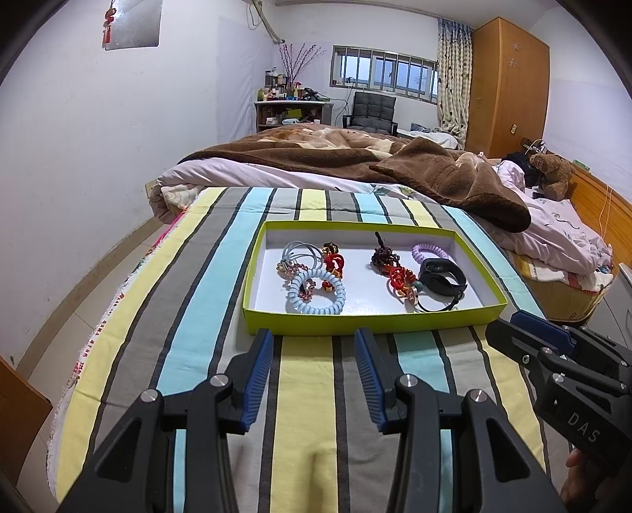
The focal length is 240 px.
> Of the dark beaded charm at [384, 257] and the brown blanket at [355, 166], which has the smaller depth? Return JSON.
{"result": "dark beaded charm"}
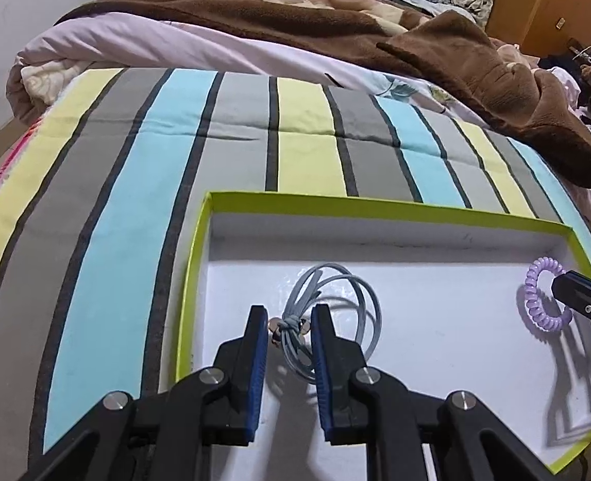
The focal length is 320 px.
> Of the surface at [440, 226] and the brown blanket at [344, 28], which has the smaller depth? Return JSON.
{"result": "surface at [440, 226]"}
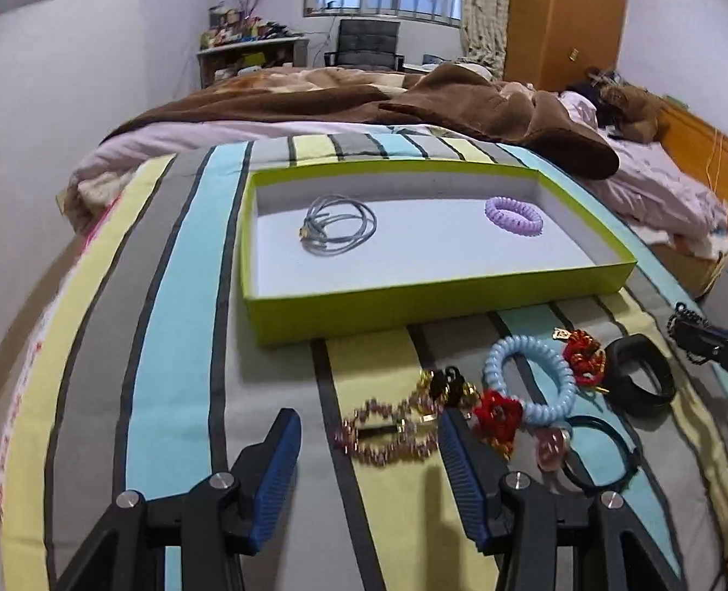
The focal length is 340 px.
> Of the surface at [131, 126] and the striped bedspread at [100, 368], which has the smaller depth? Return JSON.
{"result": "striped bedspread at [100, 368]"}
